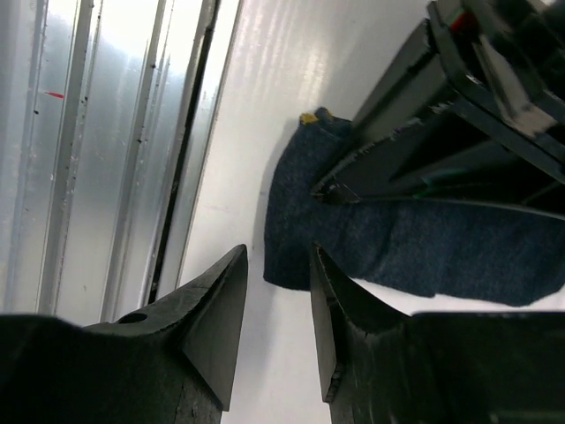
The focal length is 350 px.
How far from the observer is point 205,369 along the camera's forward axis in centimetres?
8.3

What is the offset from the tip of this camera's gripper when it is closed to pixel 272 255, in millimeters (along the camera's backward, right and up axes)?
(-32, -4, -5)

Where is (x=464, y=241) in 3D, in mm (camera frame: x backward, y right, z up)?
(-199, 101, -18)

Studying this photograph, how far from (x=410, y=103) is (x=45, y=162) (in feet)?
0.52

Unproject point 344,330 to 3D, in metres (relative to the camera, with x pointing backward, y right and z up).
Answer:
(-0.066, 0.010, -0.023)

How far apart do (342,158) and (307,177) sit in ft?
0.09

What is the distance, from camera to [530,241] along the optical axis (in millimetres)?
202

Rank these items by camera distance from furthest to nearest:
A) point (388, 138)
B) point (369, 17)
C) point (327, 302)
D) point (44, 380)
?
point (369, 17), point (388, 138), point (327, 302), point (44, 380)

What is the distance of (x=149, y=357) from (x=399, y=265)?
164 mm

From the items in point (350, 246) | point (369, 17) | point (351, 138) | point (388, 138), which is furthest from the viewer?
point (350, 246)

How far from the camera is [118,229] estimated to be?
170 mm

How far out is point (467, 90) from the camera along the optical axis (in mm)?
95

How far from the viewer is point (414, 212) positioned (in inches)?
7.28

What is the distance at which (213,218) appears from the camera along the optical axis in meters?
0.18

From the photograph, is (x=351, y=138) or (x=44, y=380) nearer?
(x=44, y=380)

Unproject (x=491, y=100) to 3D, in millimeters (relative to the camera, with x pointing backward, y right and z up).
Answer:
(-95, 55, 30)

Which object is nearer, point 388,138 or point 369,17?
point 388,138

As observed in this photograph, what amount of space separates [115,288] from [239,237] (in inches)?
2.70

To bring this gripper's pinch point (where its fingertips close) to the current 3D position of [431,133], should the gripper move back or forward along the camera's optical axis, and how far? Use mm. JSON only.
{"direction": "back", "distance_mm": 28}

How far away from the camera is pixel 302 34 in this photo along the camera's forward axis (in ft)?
0.53

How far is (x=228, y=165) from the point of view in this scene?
0.17 metres

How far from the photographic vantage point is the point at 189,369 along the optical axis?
0.07m

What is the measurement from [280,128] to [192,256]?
8.0 centimetres

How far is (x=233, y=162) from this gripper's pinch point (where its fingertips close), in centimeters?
5.3

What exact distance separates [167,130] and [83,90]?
39mm

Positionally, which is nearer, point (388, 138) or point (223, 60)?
point (388, 138)

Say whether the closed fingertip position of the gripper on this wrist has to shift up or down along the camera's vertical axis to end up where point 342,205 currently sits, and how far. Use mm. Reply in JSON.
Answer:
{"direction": "up", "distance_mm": 21}
